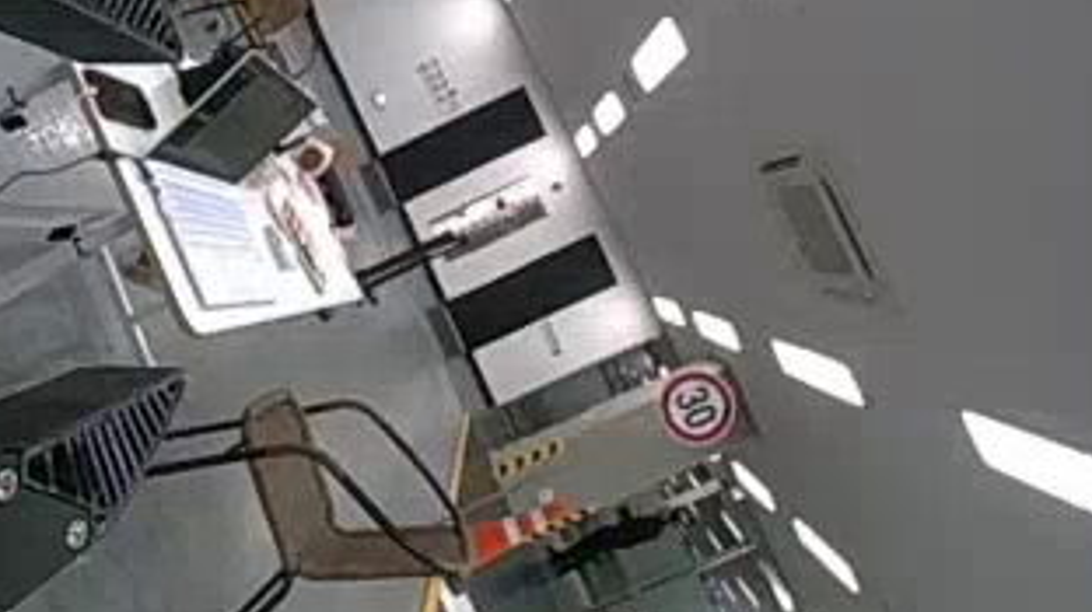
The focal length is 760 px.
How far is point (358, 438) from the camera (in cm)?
442.9
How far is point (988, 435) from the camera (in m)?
3.252
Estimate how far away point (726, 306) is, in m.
6.591
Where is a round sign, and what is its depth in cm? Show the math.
Pixel: (698, 407)
Edges: (700, 368), (700, 445)
Size in the image = 445 − 368 = 77 px
True size ≈ 46.5 cm
Depth = focal length × true size ÷ size in the image = 760 × 46.5 ÷ 77 = 459.0 cm
